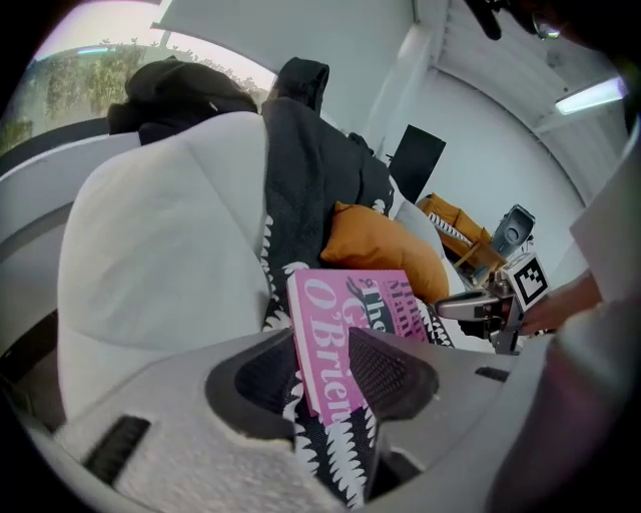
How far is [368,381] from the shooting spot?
7.0cm

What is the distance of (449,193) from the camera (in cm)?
181.0

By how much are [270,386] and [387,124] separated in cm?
197.8

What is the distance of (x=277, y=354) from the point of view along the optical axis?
0.072 metres

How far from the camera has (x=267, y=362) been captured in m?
0.063

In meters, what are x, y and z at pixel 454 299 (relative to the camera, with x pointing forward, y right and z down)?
(0.196, 0.220, 0.069)

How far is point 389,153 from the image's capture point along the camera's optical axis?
1464 millimetres

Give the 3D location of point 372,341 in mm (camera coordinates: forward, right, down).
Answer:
(72, 28, 45)

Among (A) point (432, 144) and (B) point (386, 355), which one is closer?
(B) point (386, 355)

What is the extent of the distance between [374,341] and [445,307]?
8.69 inches

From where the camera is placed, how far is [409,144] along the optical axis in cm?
116.7

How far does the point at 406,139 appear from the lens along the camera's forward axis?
1162mm

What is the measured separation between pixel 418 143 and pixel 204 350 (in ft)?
6.059

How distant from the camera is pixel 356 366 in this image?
84mm

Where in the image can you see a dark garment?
(301,130)

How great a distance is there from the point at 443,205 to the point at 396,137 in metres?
0.956
